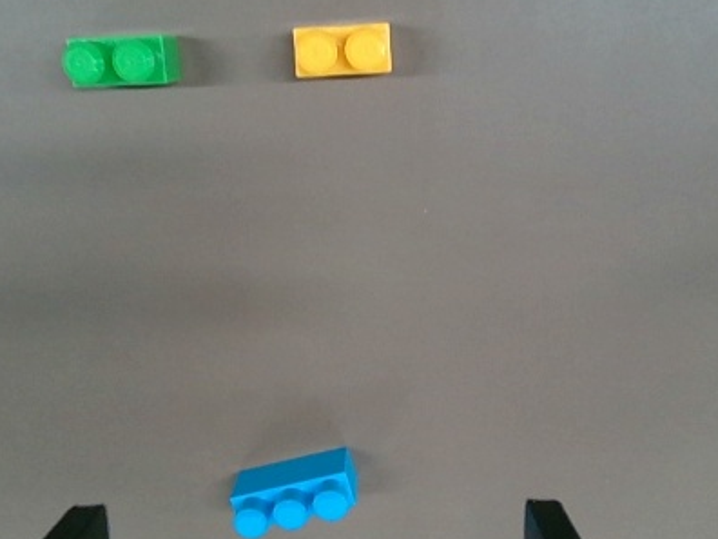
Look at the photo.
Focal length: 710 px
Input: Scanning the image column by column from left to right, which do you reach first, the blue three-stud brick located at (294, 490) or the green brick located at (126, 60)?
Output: the green brick
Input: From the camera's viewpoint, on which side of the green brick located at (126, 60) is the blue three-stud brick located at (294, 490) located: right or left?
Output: right
